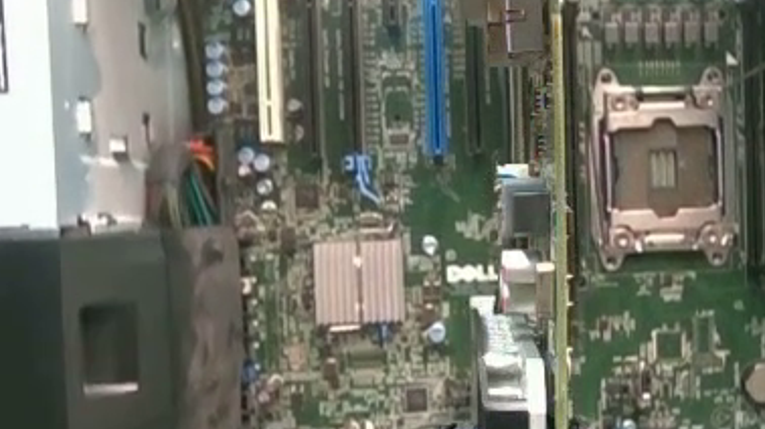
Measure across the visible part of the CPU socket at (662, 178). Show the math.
True size ~ 8.4 cm
Edge pixels: (659, 87), (665, 251)
Apparent size = sqrt((665 - 659)**2 + (251 - 87)**2) = 164 px
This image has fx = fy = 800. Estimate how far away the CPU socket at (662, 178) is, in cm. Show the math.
Depth = focal length * true size / apparent size = 800 * 8.4 / 164 = 41.0 cm
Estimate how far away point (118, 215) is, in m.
0.304
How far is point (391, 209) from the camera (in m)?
0.406
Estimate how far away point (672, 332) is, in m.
0.417
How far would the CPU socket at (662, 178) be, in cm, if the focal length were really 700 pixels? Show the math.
Depth = focal length * true size / apparent size = 700 * 8.4 / 164 = 35.9 cm
